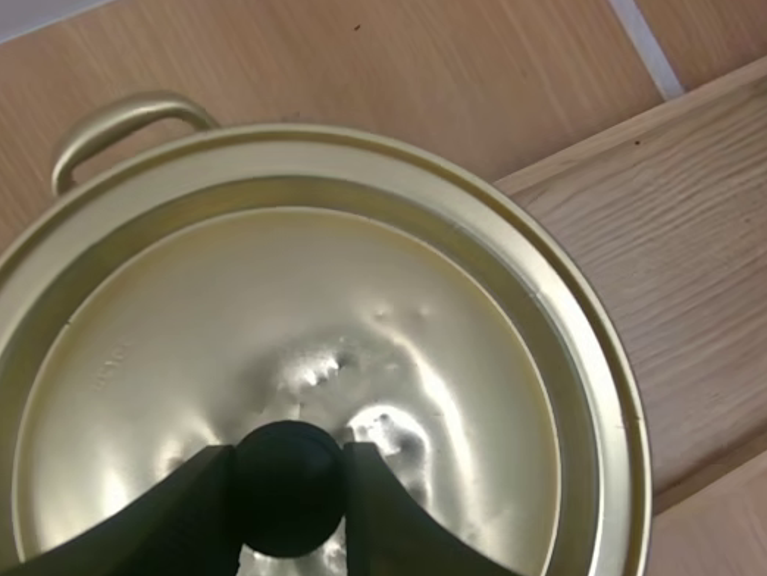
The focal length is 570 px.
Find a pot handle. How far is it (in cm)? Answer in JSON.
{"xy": [106, 125], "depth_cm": 15.1}
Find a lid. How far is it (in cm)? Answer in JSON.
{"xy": [244, 278], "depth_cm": 14.9}
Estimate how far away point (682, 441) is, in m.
0.255
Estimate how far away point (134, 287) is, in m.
0.147
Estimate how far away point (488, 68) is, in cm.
27.0
